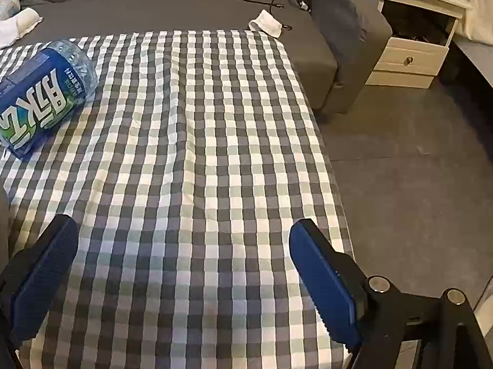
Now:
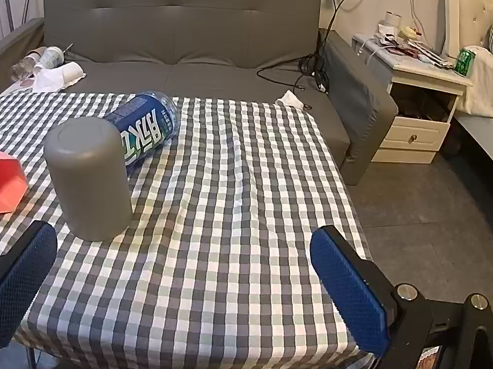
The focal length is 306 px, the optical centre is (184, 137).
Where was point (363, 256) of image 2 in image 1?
[340, 247]
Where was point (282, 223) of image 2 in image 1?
[227, 206]
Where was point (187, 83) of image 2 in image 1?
[150, 12]
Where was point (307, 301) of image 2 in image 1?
[254, 323]
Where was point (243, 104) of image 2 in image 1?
[191, 34]
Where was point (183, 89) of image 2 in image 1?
[145, 19]
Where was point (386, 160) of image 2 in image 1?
[380, 83]
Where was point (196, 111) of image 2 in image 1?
[131, 50]
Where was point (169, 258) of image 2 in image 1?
[76, 264]
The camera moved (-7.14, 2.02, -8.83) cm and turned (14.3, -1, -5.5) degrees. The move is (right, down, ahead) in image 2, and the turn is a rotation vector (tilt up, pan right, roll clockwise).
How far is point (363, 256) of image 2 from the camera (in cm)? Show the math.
Same point in image 1: (340, 247)
Lens distortion: too large to triangulate
Estimated depth ≈ 24.6 cm
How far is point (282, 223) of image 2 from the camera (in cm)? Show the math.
Same point in image 1: (227, 206)
Lens distortion: too large to triangulate
Estimated depth ≈ 29.3 cm
